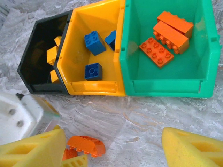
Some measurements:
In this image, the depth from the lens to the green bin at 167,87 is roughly 0.197 metres.
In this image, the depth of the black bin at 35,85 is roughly 0.310 metres.
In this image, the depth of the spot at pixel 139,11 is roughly 0.266 metres.
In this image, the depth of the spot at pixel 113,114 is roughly 0.259 metres.
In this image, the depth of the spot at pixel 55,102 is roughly 0.328 metres.
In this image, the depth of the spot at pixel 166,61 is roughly 0.240 metres.
